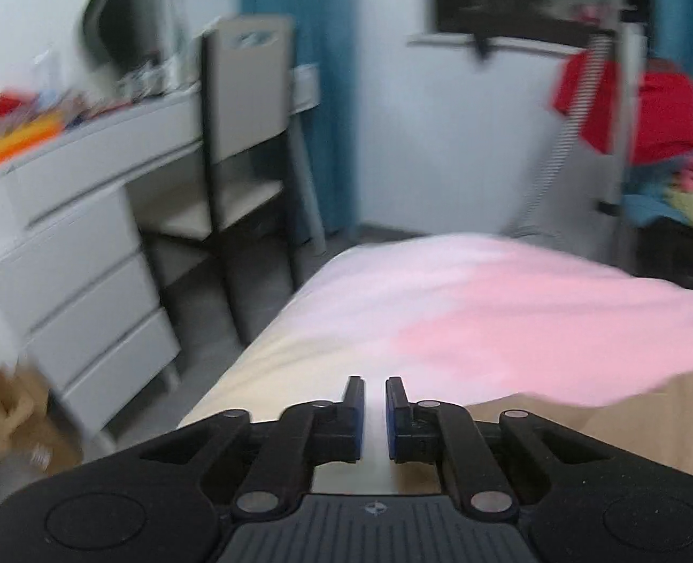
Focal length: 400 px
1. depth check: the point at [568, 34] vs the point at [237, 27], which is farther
the point at [568, 34]
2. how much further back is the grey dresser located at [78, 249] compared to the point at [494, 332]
18.0 in
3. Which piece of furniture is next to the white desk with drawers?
A chair with a pale back and dark legs is next to the white desk.
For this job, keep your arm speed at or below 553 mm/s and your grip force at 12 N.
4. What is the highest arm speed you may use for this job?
The highest arm speed I may use is 553 mm/s.
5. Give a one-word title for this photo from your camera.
Bedroom
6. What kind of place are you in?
A room in a home
